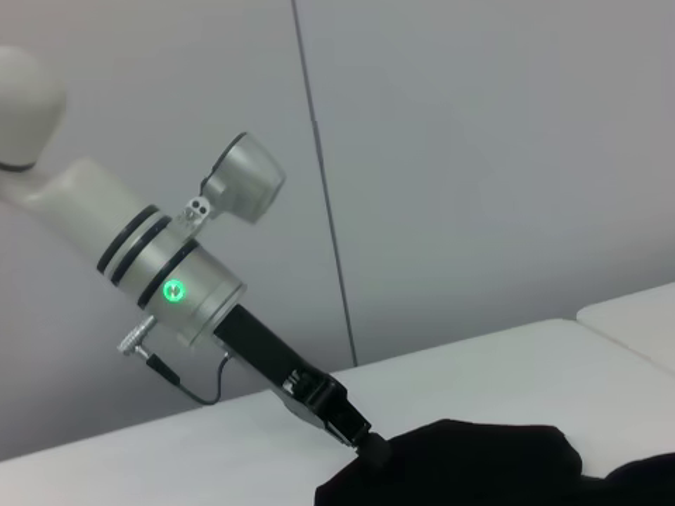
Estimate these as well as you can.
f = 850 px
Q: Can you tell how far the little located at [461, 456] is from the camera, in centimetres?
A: around 60.5 cm
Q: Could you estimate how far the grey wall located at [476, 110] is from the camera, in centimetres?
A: around 84.9 cm
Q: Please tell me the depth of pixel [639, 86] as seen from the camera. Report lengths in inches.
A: around 34.4 in
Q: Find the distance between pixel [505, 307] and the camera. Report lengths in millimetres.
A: around 914 mm
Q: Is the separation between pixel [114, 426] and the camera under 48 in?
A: yep
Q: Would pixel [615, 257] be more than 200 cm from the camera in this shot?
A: nope
